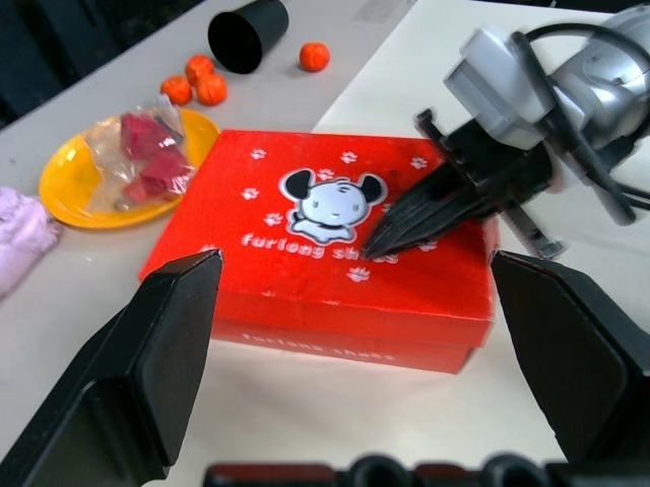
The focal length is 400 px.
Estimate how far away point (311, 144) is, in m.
0.31
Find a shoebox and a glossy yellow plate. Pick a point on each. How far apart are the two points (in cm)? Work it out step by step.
Shoebox: pixel (335, 244), depth: about 24.7 cm
Glossy yellow plate: pixel (71, 183), depth: about 41.4 cm
Gap in the image plane: about 28.0 cm
Depth gap = 41.4 - 24.7 = 16.7 cm
Straight-line distance = sqrt(gap in the image plane^2 + depth gap^2) = sqrt(28.0^2 + 16.7^2) = 32.6 cm
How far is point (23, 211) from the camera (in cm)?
34.8
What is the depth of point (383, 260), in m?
0.24
